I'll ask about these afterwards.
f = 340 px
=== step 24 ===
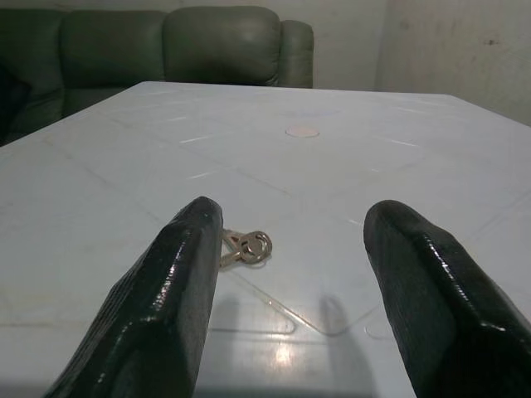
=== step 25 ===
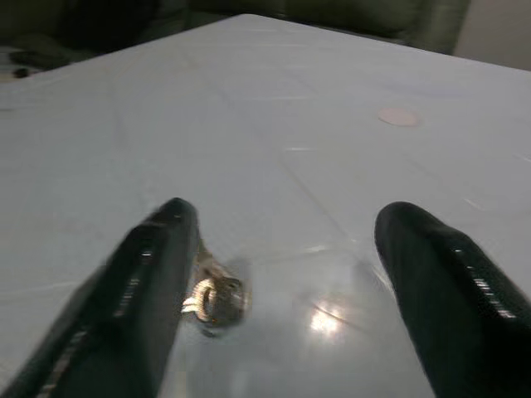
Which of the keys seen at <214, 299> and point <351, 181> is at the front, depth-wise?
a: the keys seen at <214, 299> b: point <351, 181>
a

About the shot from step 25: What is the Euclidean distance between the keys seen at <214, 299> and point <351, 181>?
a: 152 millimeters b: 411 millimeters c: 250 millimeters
a

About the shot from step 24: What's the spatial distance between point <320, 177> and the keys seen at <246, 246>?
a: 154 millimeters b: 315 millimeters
a

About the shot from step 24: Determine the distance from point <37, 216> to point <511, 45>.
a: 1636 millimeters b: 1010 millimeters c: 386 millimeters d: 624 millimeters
b

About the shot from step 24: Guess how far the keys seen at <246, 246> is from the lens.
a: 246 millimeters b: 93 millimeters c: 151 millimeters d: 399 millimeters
a

